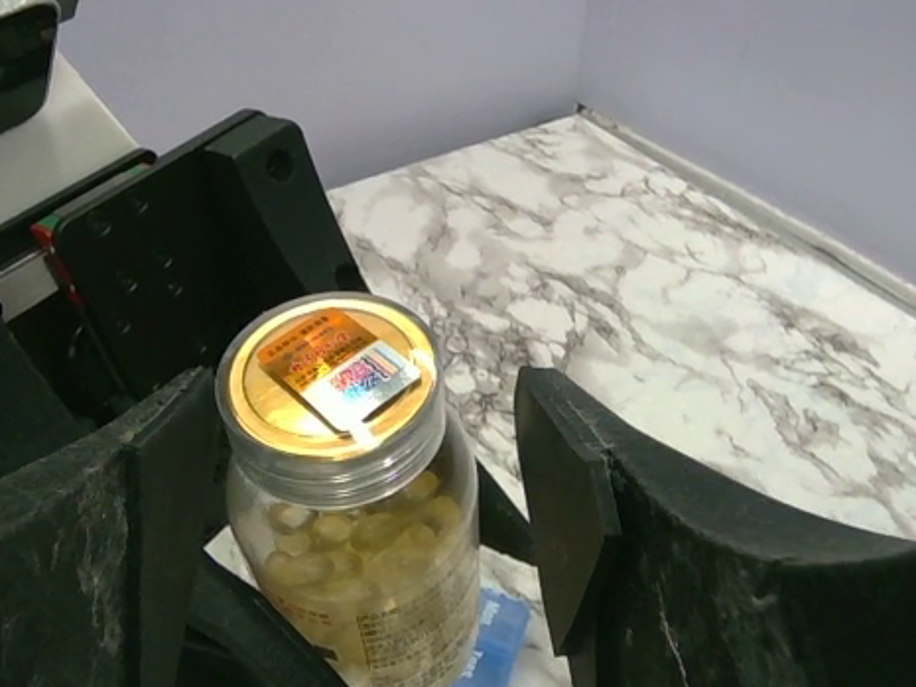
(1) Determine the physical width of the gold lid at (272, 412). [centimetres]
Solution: Around 3.8 cm across.
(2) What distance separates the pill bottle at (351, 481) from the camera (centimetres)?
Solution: 12.5 cm, roughly.
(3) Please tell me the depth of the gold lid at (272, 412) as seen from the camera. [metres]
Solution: Around 0.128 m.
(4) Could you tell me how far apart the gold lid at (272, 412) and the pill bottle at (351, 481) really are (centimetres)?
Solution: Looks like 1.7 cm.
